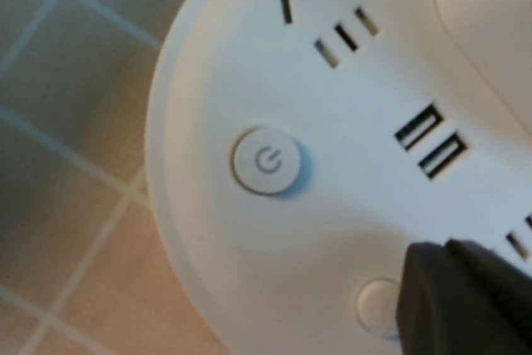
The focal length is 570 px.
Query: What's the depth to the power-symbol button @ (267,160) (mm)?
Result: Roughly 126 millimeters.
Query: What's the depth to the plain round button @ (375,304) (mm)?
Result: Roughly 126 millimeters.
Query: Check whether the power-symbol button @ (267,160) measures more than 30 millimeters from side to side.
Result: No
